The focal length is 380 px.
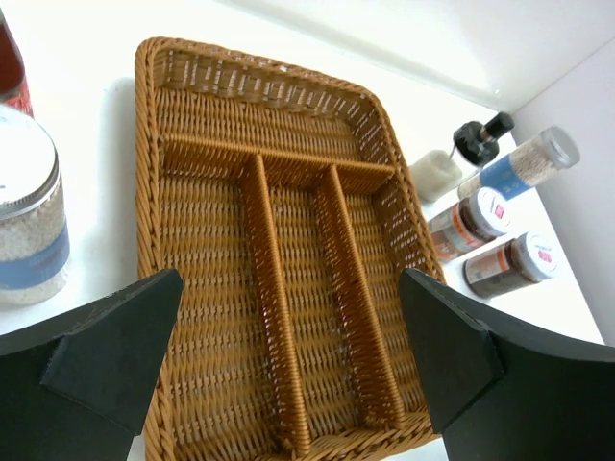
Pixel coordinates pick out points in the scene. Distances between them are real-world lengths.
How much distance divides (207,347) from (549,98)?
836mm

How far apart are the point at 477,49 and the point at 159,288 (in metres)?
0.724

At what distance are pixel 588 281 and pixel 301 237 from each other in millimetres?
601

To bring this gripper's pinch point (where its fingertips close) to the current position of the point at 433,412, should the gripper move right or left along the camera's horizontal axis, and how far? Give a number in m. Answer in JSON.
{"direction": "right", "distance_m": 0.045}

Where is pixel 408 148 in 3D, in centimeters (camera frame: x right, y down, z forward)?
(16.6, -13.4, 57.2)

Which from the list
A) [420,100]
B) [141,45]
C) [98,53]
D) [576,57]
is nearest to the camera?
[141,45]

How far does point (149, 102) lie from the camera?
1.053ft

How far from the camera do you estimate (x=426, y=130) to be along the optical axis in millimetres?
618

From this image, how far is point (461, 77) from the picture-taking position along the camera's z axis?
713mm

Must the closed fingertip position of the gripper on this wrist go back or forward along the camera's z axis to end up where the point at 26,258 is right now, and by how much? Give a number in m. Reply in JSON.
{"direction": "forward", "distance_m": 0.057}

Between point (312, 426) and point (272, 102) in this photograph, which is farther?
point (272, 102)

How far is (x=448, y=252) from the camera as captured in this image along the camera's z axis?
476 mm

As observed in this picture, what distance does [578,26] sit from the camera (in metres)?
0.631

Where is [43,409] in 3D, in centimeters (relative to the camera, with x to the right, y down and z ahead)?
(-5.1, 3.4, 7.3)

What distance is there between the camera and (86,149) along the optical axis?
0.342 m

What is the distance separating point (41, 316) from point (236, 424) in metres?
0.168

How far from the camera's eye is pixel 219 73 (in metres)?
0.401

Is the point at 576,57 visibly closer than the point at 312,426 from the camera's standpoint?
No

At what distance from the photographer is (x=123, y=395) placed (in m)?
0.104

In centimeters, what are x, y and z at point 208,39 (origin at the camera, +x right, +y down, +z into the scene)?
(-11.8, -25.0, 47.4)

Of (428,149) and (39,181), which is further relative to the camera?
(428,149)

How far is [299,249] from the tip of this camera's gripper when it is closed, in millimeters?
242

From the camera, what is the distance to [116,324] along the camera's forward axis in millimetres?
101

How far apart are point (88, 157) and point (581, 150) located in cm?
82.0

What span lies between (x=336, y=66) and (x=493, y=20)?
272 millimetres

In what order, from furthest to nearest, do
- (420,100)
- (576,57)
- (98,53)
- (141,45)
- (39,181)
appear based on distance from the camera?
(576,57)
(420,100)
(98,53)
(141,45)
(39,181)

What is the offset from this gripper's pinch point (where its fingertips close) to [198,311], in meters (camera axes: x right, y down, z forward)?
(-0.081, 0.047, 0.167)
